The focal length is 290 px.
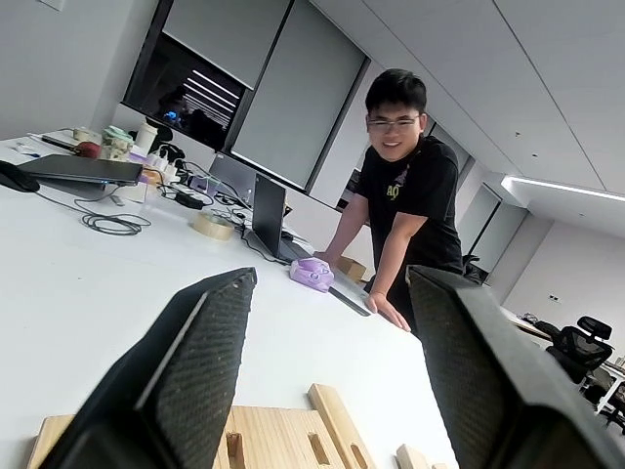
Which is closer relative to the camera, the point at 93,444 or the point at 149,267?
the point at 93,444

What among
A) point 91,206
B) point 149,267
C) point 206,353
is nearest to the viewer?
point 206,353

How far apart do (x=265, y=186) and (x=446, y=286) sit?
3.527 feet

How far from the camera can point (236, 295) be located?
86 mm

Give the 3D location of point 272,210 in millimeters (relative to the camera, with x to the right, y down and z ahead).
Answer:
(-175, -153, 1028)

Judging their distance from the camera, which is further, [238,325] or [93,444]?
[238,325]

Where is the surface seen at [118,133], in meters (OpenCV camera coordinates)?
(-0.648, -0.384, 0.942)

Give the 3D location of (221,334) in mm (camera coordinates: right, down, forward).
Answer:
(-26, 21, 76)

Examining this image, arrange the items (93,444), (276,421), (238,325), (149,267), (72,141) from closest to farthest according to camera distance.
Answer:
(93,444) → (238,325) → (276,421) → (149,267) → (72,141)

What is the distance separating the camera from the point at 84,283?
401 millimetres

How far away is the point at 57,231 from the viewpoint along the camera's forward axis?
1.615 feet

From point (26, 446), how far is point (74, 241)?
385 millimetres

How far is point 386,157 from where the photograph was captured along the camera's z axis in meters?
1.055

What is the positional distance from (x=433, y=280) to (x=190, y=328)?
0.205ft

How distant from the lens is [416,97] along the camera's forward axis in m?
0.909

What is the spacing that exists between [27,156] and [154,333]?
102.9cm

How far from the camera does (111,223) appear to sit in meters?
0.632

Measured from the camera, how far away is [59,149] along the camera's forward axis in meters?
0.956

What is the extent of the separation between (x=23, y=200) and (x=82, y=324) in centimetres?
38.2

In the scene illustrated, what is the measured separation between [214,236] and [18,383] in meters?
0.667

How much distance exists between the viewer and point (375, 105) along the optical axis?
935mm

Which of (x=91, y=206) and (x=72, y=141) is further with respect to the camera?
(x=72, y=141)

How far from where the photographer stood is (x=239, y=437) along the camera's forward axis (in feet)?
0.894
